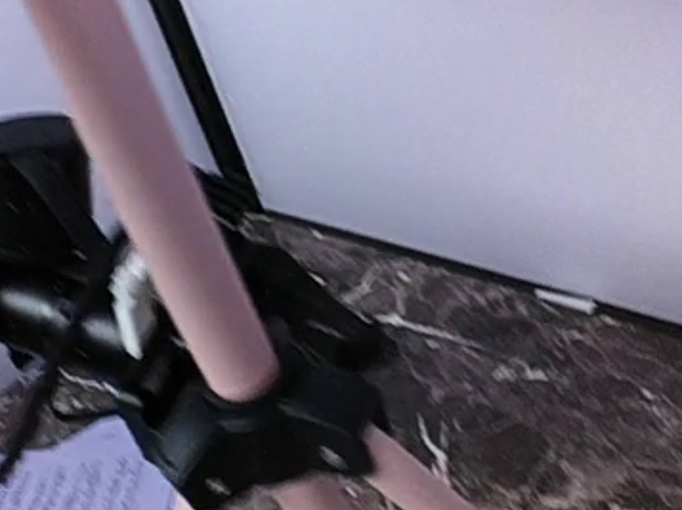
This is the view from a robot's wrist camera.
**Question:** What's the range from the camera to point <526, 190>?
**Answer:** 0.580 meters.

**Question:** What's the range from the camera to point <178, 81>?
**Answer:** 0.863 meters.

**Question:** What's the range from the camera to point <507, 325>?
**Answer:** 0.573 meters.

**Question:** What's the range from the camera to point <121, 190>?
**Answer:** 0.133 meters.

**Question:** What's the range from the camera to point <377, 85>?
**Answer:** 0.644 meters.

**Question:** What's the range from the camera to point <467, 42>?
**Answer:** 0.532 meters.

